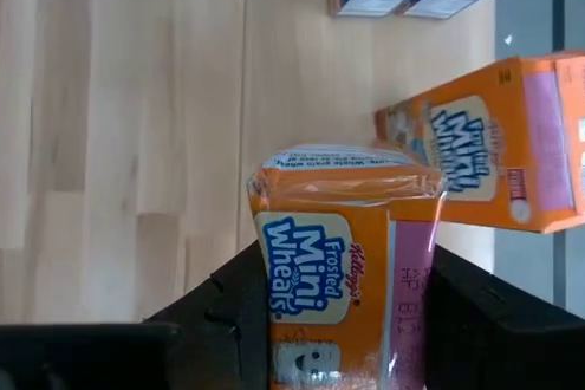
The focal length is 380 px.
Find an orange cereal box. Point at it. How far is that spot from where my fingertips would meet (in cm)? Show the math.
Where the fingertips would meet: pixel (343, 244), depth ≈ 10.9 cm
Orange cereal box: pixel (344, 200), depth ≈ 7.4 cm
Forward = object depth - fingertip depth = 7.4 - 10.9 = -3.5 cm
Right of the fingertips ≈ -0.3 cm
Down from the fingertips ≈ -1.4 cm
Total distance = √(forward² + right² + down²) = √((-3.5)² + (-0.3)² + (-1.4)²) = 3.8 cm
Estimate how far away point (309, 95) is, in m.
0.25
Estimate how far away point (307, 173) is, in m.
0.08
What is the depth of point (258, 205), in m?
0.08
